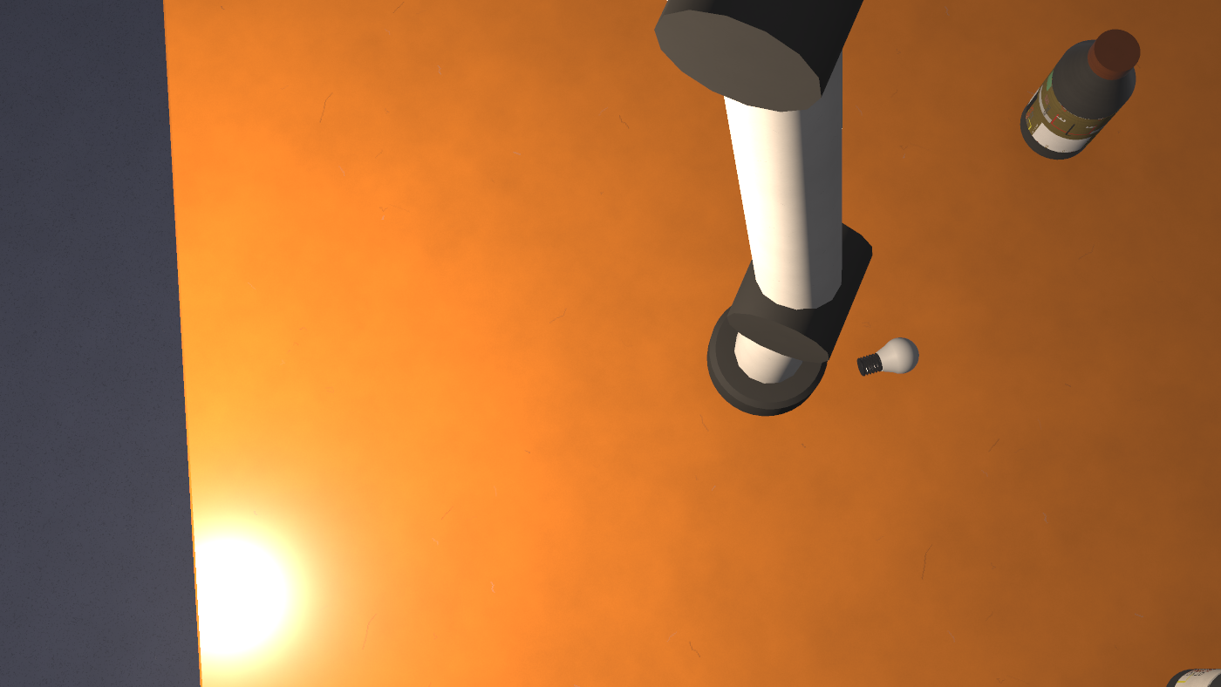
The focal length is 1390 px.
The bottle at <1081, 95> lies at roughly 933 mm from the camera.
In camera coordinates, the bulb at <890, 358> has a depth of 970 mm.
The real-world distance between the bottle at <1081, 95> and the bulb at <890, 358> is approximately 217 mm.
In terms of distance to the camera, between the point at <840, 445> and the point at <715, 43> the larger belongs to the point at <840, 445>.
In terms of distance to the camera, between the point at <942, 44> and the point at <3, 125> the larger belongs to the point at <3, 125>.
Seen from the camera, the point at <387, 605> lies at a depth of 955 mm.
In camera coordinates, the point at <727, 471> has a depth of 975 mm.
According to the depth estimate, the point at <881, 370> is 977 mm from the camera.
